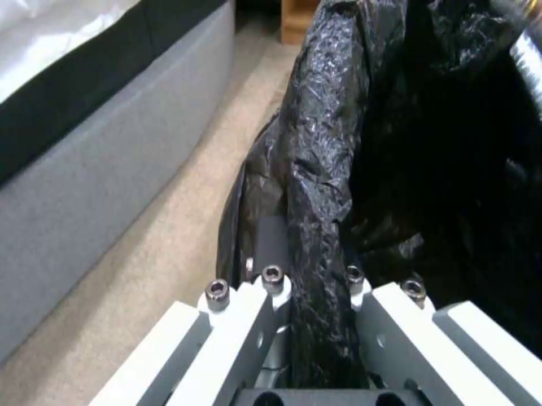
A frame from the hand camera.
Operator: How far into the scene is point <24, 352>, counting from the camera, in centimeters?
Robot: Roughly 40.1 centimeters.
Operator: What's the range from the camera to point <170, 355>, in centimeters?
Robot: Roughly 7.0 centimeters.
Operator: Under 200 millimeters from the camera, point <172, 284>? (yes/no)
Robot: No.
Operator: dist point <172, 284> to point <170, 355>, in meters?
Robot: Roughly 0.432 meters.
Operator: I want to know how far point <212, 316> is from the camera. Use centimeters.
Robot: Roughly 8.8 centimeters.
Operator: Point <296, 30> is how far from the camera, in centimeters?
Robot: Roughly 110.5 centimeters.
